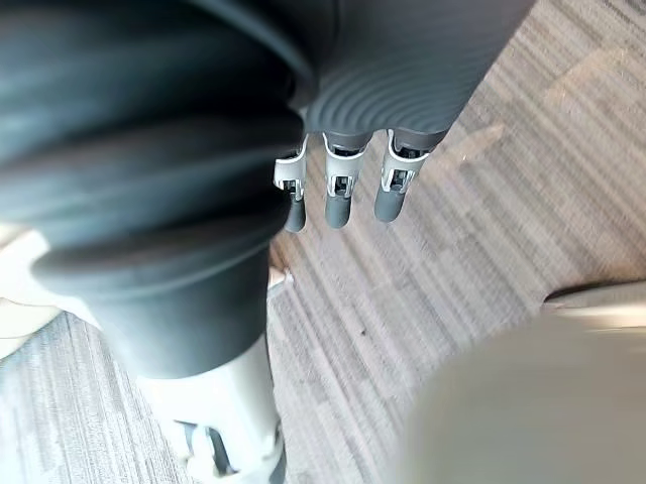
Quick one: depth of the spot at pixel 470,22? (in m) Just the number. 0.062
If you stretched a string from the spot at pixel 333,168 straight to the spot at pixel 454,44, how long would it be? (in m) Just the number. 0.085
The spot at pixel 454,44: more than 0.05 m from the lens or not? yes
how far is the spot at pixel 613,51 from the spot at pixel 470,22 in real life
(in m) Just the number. 0.650
